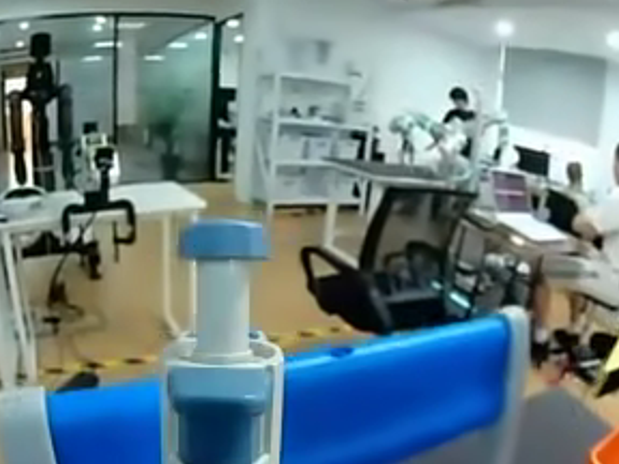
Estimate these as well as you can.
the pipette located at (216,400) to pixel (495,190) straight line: 7.5 feet
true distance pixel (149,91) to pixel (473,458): 18.3 feet
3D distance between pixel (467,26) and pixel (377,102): 5.5 feet
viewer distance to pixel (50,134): 8.5 feet
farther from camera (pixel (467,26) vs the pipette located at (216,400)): pixel (467,26)
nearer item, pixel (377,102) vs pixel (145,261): pixel (145,261)
